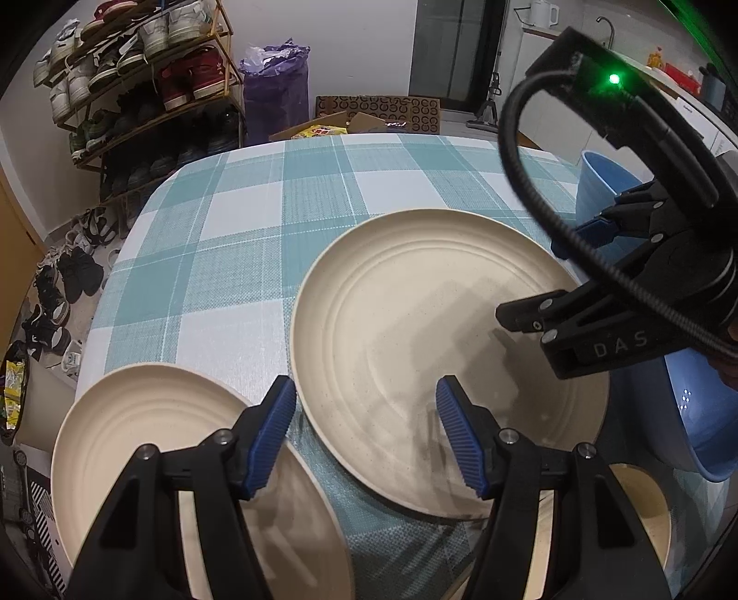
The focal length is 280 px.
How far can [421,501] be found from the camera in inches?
4.05

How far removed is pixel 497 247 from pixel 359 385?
14.5 centimetres

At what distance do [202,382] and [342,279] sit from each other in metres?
0.102

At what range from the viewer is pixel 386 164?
289mm

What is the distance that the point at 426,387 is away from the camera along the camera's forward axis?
0.151 m

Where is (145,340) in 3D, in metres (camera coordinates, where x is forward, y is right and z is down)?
(0.156, -0.159, 0.024)

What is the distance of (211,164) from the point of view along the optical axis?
0.295 metres

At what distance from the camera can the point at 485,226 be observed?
198 mm

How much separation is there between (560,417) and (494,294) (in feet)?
0.315

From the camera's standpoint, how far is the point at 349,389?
14.4cm

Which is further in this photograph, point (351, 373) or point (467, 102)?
point (467, 102)

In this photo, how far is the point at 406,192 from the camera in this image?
0.847ft

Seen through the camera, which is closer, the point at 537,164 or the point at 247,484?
the point at 247,484

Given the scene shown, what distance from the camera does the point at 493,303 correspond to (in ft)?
0.600

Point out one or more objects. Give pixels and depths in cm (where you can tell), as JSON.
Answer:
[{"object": "smaller cream plate", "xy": [139, 434], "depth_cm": 11.3}, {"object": "large cream plate", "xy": [415, 333], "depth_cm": 17.0}, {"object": "purple bag", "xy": [277, 93], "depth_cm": 56.8}, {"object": "checked tablecloth", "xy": [222, 240], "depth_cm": 21.2}, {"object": "blue bowl", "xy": [600, 185]}, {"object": "cream bowl", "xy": [646, 513]}]

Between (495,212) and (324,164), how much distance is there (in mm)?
189

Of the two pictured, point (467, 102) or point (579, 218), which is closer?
point (579, 218)

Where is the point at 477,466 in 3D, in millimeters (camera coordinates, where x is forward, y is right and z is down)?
(68, 32, 46)
